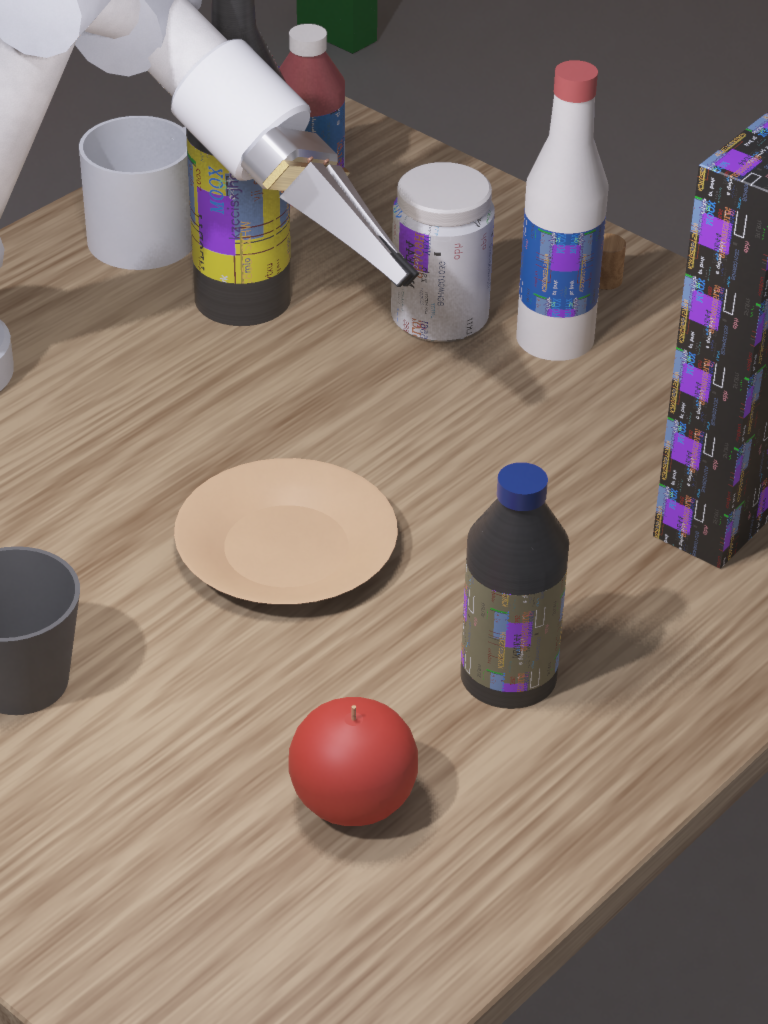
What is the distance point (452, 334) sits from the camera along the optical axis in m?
1.678

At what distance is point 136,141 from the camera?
1779mm

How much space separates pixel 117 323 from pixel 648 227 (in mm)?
1954

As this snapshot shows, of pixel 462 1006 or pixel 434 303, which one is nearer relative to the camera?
pixel 462 1006

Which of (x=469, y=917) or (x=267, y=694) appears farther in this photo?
(x=267, y=694)

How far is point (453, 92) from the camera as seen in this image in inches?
151.32

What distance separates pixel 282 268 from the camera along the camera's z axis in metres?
1.688

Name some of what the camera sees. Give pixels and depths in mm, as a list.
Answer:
- cylinder [612,261]: 1728 mm
- bottle [514,593]: 1327 mm

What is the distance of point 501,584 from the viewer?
1324 millimetres

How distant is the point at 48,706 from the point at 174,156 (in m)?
0.568

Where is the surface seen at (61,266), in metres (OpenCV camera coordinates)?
(-0.258, -0.197, 1.760)

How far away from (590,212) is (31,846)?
2.039 ft

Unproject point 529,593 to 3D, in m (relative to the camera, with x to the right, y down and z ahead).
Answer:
(0.088, 0.049, 1.327)

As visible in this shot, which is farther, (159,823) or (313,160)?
(313,160)

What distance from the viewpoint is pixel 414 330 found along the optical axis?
5.518 ft

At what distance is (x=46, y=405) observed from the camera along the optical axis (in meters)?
1.622

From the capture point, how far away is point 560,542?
1328 mm

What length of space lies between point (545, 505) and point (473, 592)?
0.072 metres
